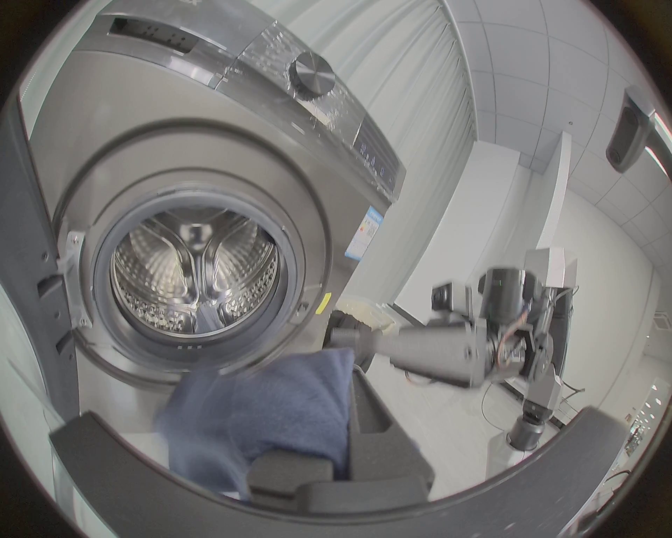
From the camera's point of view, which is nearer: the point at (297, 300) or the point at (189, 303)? The point at (297, 300).
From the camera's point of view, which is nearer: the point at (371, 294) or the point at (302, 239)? The point at (302, 239).
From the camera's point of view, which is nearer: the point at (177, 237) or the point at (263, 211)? The point at (263, 211).
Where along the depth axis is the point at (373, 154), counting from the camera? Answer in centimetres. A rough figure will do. 28 centimeters.
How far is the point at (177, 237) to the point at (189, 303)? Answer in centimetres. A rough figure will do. 22 centimeters.
